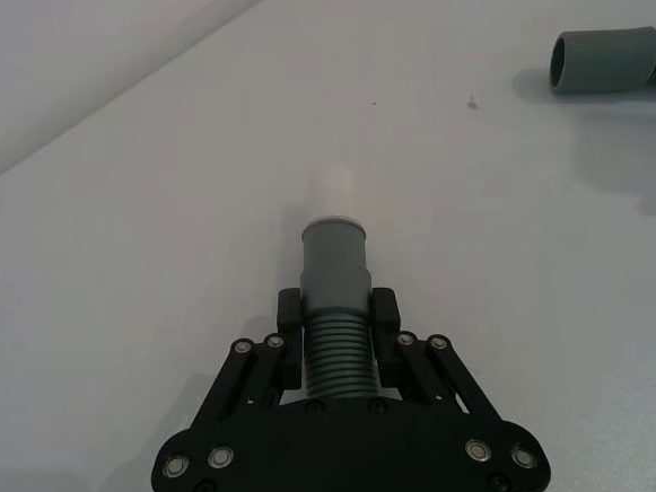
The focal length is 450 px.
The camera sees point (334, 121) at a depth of 23 centimeters.
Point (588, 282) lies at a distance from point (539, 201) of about 4 centimeters.
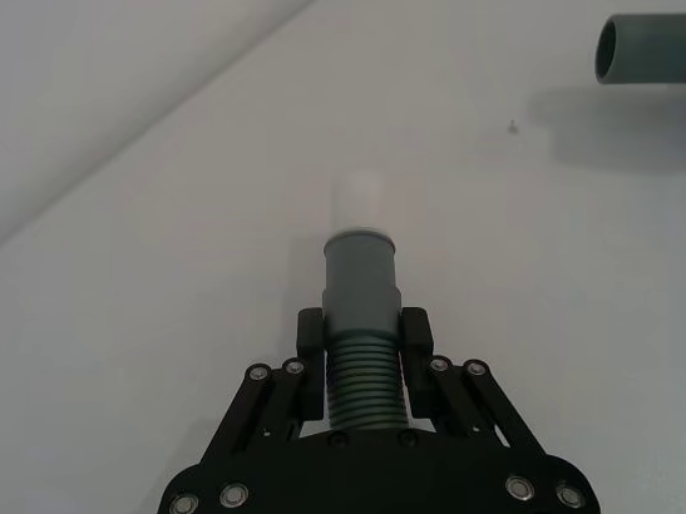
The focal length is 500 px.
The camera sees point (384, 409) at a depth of 14 centimeters.
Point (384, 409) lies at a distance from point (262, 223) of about 9 centimeters.
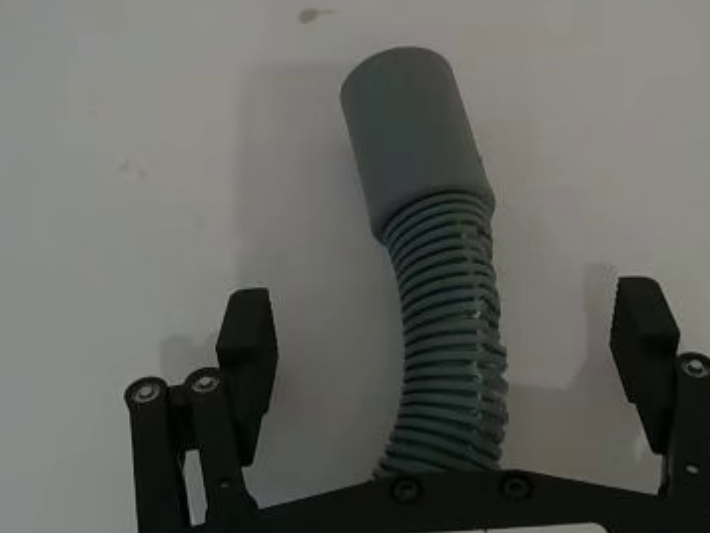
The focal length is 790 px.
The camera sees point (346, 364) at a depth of 16 centimeters.
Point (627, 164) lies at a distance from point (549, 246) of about 3 centimeters.
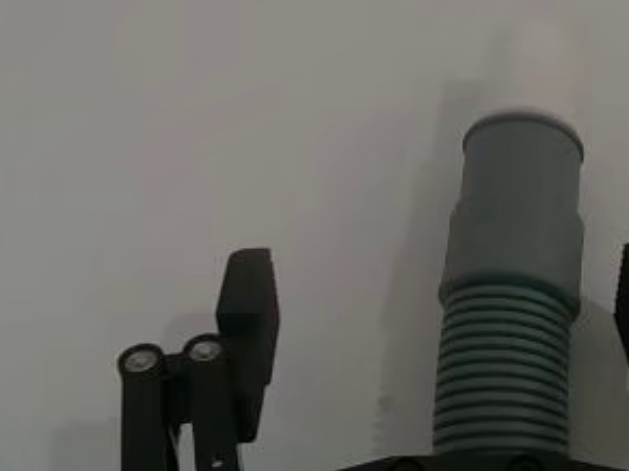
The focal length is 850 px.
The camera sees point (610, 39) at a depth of 18 centimeters.
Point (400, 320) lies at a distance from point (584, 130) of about 6 centimeters.
